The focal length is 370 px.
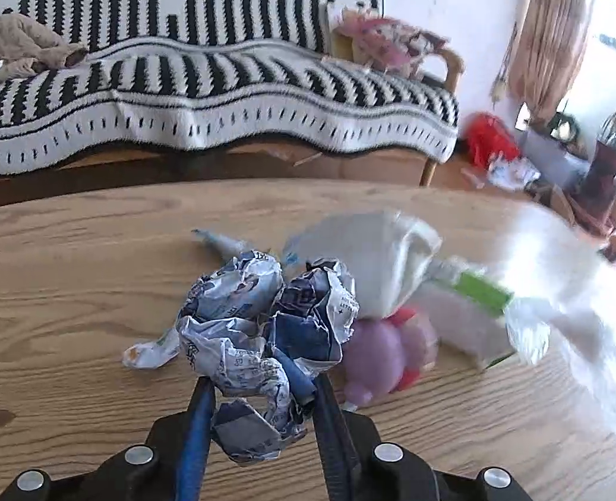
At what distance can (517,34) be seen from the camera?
1.77 meters

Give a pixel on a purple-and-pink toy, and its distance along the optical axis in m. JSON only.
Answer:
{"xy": [380, 353], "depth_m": 0.220}

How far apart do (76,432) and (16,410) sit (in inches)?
1.97

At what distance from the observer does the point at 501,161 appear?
6.904 feet

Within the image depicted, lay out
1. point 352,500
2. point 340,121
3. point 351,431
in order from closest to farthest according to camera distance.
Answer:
point 352,500, point 351,431, point 340,121

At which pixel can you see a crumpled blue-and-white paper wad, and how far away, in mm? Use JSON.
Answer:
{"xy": [258, 338], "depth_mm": 123}

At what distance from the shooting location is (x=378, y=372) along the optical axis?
218 mm

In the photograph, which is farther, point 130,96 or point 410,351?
point 130,96

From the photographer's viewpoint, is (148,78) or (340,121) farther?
(340,121)

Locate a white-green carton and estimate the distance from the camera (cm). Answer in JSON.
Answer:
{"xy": [466, 302], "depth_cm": 26.9}

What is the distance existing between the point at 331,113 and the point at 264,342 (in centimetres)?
89.0

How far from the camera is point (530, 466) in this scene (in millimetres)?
207

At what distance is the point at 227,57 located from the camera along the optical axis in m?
0.90

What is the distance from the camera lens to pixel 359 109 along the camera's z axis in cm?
94.1

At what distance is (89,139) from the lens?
2.316 feet

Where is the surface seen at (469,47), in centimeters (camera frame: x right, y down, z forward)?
(99.0, -122.1, 178.2)

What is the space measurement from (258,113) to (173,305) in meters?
0.70

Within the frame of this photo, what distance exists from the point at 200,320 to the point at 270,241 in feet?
0.74

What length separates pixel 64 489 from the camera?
0.06m

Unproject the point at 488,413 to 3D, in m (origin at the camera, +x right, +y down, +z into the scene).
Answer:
(0.146, 0.121, 0.241)
